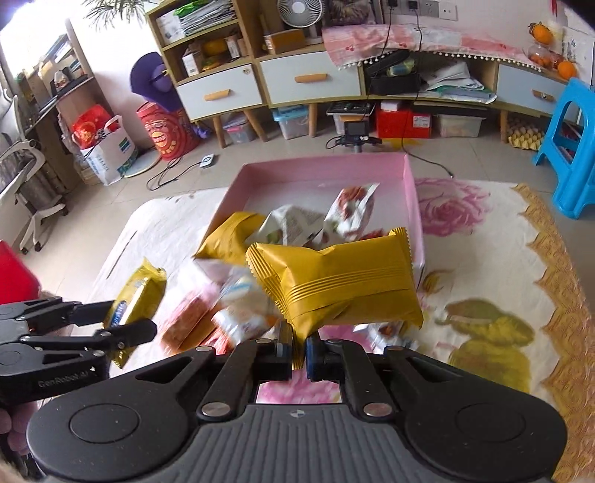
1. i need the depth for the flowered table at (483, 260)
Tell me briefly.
That's 10.9 inches.
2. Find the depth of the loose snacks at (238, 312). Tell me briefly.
Depth: 10.9 inches.
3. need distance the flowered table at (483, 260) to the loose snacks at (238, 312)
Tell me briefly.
It's about 11.3 inches.
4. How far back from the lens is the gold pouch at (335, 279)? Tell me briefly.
Approximately 5.0 inches.
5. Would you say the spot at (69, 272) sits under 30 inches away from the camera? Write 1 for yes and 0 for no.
0
